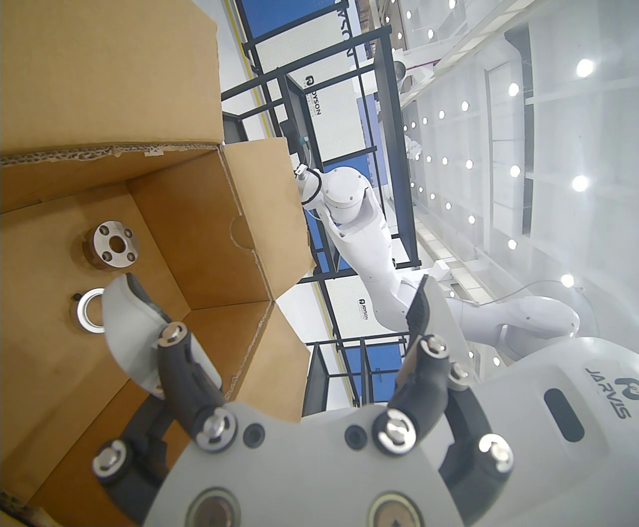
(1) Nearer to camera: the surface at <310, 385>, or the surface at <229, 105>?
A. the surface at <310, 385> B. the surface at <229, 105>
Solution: A
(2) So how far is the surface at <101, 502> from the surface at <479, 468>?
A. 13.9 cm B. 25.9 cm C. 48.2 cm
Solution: B
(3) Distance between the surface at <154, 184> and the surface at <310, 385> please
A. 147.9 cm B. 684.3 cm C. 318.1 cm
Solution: A
